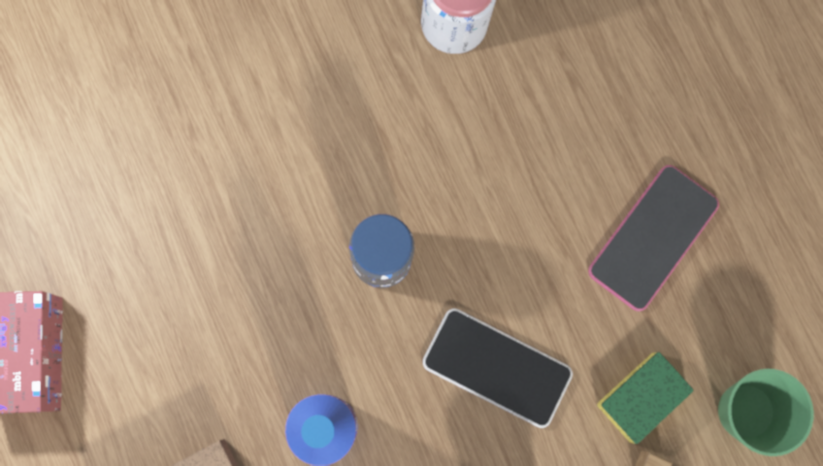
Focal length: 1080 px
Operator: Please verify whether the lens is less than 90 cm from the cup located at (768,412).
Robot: nope
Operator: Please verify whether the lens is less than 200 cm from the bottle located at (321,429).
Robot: yep
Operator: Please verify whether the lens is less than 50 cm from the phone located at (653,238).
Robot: nope
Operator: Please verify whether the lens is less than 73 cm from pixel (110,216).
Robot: nope
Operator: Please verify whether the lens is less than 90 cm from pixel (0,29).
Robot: nope
